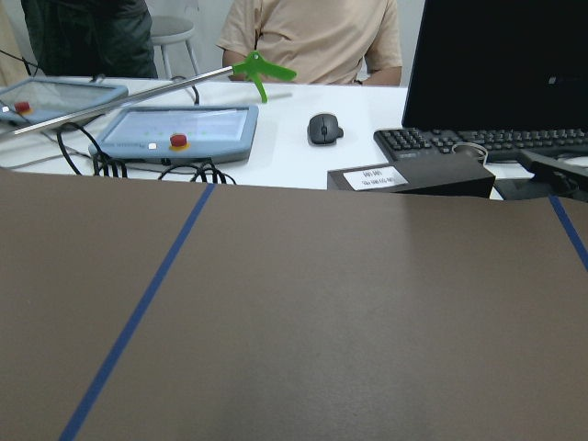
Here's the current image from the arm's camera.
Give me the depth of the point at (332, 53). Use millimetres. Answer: Roughly 1033 millimeters.
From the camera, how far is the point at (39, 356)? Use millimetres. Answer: Roughly 322 millimeters.
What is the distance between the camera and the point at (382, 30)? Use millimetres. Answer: Roughly 1076 millimeters.
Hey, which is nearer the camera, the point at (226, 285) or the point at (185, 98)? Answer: The point at (226, 285).
